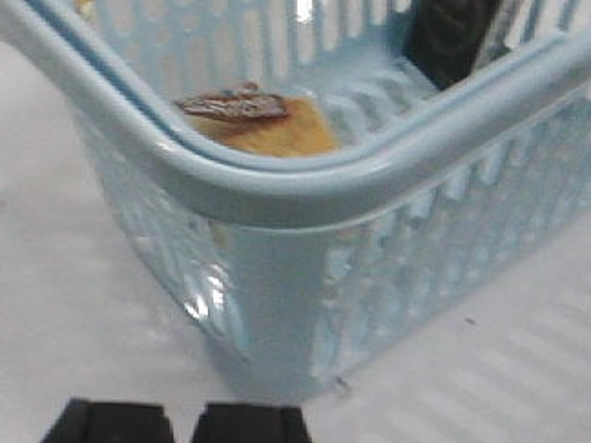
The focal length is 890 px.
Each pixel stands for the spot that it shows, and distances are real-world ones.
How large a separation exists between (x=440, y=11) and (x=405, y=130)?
27.3 cm

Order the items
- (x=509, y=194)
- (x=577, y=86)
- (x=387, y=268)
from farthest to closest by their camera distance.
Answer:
(x=509, y=194)
(x=387, y=268)
(x=577, y=86)

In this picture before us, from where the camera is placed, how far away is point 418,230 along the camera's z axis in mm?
380

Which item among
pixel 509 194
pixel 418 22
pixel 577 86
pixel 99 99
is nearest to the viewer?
pixel 99 99

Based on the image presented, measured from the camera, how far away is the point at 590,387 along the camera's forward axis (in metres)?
0.435

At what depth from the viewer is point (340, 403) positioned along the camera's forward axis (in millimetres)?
427

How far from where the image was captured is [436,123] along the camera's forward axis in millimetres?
288

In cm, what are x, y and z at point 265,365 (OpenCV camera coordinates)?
(-1.3, 6.4, 39.8)

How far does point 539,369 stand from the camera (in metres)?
0.441

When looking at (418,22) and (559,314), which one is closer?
(559,314)

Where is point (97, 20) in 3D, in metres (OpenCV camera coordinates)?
(-0.098, -0.100, 0.442)

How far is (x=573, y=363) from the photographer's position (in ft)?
1.457

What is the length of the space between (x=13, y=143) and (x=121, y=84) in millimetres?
270

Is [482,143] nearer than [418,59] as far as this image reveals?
Yes

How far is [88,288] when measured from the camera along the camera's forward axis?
46.8cm

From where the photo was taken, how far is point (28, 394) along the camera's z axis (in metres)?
0.425

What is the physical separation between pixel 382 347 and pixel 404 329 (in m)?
0.014

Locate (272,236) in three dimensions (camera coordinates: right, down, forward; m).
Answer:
(-0.008, 0.005, 0.300)

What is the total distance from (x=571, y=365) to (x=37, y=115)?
34.3cm

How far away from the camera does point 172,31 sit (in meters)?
0.479

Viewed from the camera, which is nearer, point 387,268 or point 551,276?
point 387,268

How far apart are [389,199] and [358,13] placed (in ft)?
0.995

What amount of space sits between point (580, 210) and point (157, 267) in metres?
0.229
